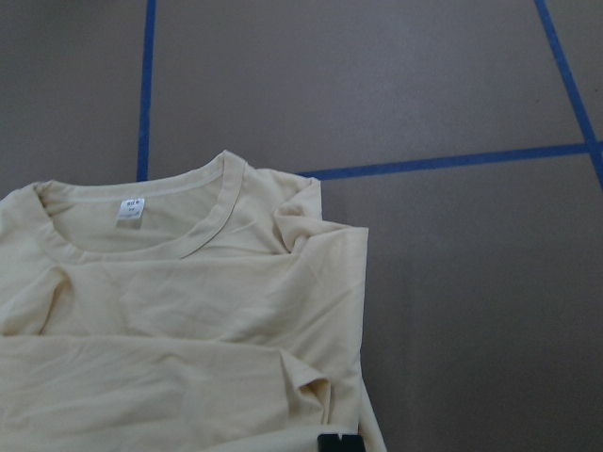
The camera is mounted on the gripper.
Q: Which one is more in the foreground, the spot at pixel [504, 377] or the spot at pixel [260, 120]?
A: the spot at pixel [504, 377]
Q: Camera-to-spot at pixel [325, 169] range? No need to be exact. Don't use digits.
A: thirty-eight centimetres
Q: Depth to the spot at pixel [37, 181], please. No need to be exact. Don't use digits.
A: thirty-nine centimetres
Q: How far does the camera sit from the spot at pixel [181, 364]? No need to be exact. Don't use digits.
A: thirty-two centimetres
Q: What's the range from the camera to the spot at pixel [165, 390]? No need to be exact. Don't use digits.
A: thirty-two centimetres
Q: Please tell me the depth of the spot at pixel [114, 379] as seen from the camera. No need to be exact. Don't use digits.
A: thirty-two centimetres
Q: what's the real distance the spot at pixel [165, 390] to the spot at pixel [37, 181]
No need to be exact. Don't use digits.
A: twenty-three centimetres
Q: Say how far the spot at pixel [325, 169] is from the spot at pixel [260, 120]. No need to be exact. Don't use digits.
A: eight centimetres
